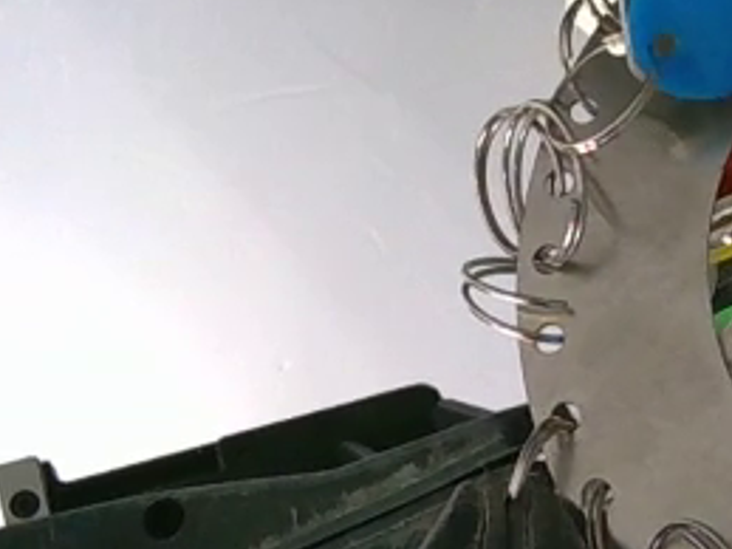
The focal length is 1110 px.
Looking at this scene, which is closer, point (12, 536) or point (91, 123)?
point (12, 536)

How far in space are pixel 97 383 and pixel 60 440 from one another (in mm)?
57

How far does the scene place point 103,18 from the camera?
2.545ft

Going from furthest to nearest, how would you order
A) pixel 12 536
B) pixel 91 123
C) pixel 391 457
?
pixel 91 123, pixel 12 536, pixel 391 457

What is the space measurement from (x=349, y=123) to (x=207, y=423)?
0.870 feet

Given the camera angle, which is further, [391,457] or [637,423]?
[391,457]

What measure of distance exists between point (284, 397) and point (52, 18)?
0.323 meters

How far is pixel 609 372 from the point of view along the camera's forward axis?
14.6 cm

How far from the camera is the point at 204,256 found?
0.847 m

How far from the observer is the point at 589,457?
0.145m

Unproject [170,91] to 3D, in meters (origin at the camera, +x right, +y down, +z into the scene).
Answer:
(-0.130, -0.123, 0.798)

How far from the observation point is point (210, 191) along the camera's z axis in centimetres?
82.8

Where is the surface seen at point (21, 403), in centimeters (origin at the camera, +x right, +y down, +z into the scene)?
(-25.7, 9.9, 87.6)

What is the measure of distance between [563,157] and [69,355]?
2.496 feet

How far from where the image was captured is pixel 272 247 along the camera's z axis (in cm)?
85.1

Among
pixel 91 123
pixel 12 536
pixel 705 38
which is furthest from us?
pixel 91 123

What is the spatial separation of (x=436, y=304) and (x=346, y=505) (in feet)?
2.306

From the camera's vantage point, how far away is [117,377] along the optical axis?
0.877 meters

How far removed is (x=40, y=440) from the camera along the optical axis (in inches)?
35.01

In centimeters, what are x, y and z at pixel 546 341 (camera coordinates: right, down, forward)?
(2.5, 0.9, 15.2)

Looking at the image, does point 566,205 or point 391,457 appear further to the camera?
point 391,457

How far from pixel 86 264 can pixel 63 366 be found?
85 mm

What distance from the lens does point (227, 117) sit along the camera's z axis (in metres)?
0.809
